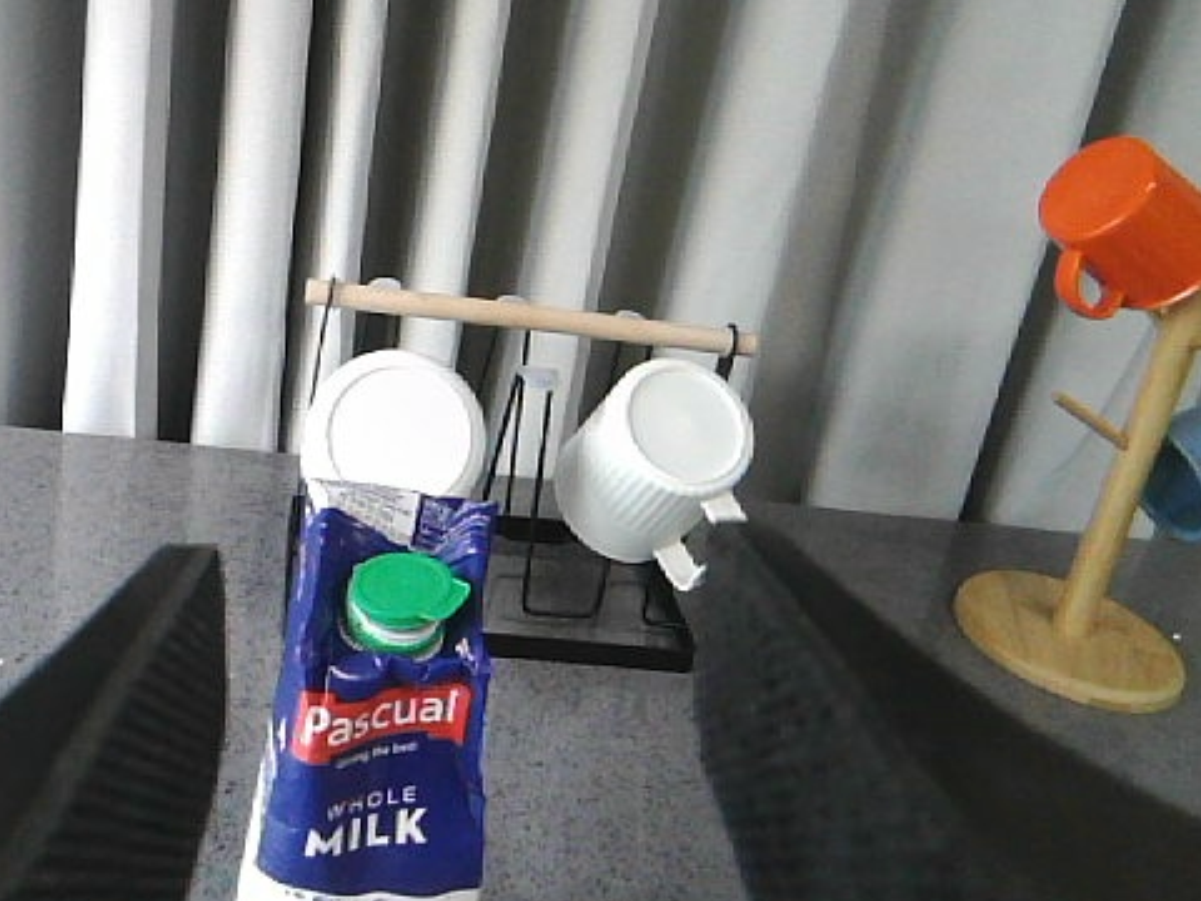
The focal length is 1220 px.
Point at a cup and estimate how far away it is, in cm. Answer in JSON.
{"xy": [1154, 239], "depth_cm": 63.8}
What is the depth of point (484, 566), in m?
0.373
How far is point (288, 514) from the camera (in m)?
0.751
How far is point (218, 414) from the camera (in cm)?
80.9
